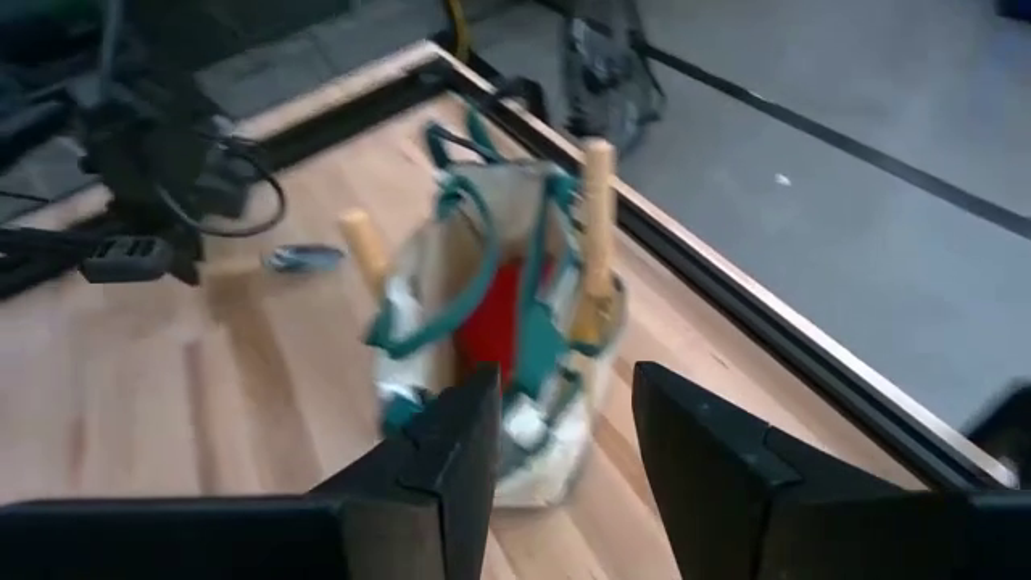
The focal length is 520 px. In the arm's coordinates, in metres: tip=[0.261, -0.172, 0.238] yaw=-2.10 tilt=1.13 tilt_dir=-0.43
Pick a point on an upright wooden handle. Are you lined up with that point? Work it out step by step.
Upright wooden handle: pixel (598, 208)
Spot straight below the gripper: below the image
Gap right in the image ≈ 0.011 m
Gap up in the image ≈ 0.177 m
Image right, in the arm's axes = (cos(yaw), sin(yaw)) = (cos(-2.10), sin(-2.10)) = (-0.505, -0.863)
Image up, in the arm's axes = (-sin(yaw), cos(yaw)) = (0.863, -0.505)
Move = gap right × image right + gap up × image up = 0.011 × (-0.505, -0.863) + 0.177 × (0.863, -0.505) = (0.147, -0.099) m
Target = tip + move = (0.261, -0.172) + (0.147, -0.099) = (0.408, -0.271) m
Length of the move = √(0.147² + (-0.099)²) = 0.177 m
Lined up (within 0.02 m)? 0.177 ≥ 0.02, so no
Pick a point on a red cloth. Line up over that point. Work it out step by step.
Red cloth: pixel (496, 323)
Spot straight below the gripper: below the image
Gap right in the image ≈ -0.067 m
Gap up in the image ≈ 0.173 m
Image right, in the arm's axes = (cos(yaw), sin(yaw)) = (cos(-2.10), sin(-2.10)) = (-0.505, -0.863)
Image up, in the arm's axes = (-sin(yaw), cos(yaw)) = (0.863, -0.505)
Move = gap right × image right + gap up × image up = -0.067 × (-0.505, -0.863) + 0.173 × (0.863, -0.505) = (0.183, -0.030) m
Target = tip + move = (0.261, -0.172) + (0.183, -0.030) = (0.444, -0.202) m
Length of the move = √(0.183² + (-0.030)²) = 0.185 m
Already lined up (within 0.02 m)? 0.185 ≥ 0.02, so no
